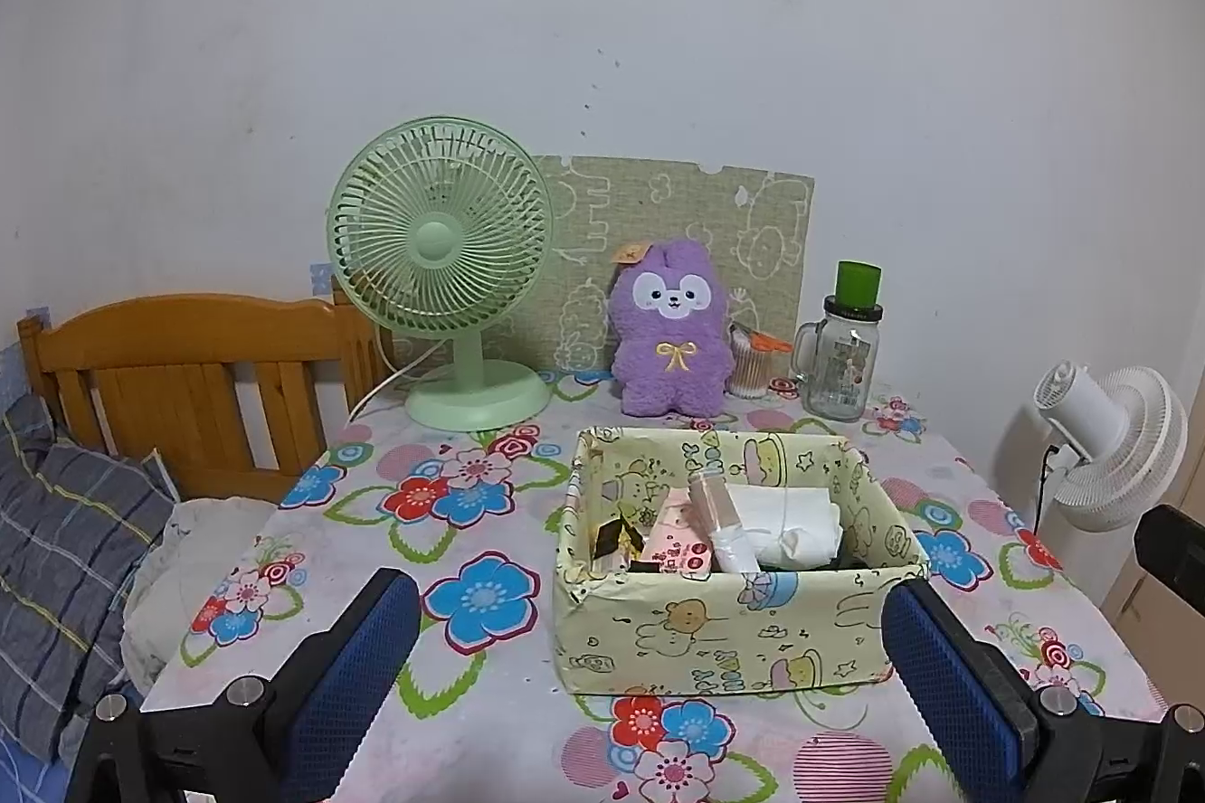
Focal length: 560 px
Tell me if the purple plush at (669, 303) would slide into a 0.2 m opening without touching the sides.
Yep
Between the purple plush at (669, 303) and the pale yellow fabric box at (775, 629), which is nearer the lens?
The pale yellow fabric box
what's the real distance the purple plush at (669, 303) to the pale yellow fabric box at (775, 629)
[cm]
Around 43.2 cm
